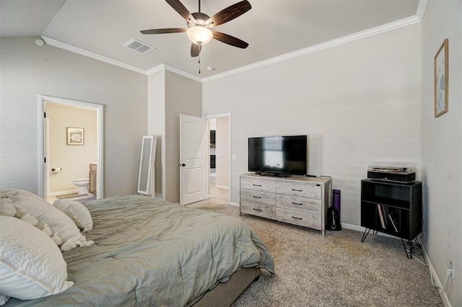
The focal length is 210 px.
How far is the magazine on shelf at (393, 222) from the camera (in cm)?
260.9
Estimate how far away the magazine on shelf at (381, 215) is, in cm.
267.6
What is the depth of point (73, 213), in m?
1.642
